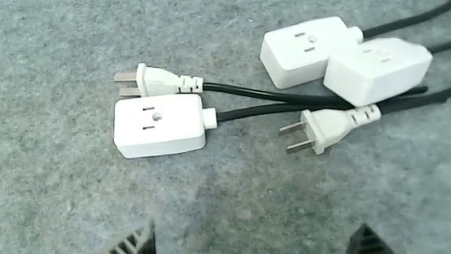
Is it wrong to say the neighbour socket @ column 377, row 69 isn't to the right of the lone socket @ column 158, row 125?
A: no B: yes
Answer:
B
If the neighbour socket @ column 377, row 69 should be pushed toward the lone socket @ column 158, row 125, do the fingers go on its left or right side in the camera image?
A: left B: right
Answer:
B
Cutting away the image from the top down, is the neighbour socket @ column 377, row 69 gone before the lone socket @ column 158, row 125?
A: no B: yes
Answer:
B
